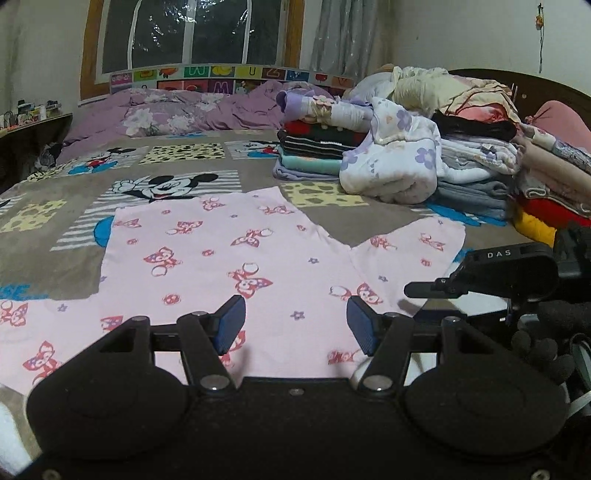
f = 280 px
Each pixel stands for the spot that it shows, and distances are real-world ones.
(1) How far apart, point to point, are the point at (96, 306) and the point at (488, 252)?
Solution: I get 33.2 cm.
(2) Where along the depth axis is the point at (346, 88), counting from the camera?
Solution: The depth is 174.9 cm.
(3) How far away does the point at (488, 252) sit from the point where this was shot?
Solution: Looks like 17.6 cm.
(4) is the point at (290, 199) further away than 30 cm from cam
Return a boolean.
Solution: true
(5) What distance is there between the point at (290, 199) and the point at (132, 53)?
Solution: Straight line: 168.5 cm.
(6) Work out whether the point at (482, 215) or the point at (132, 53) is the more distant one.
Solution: The point at (132, 53) sits farther back.
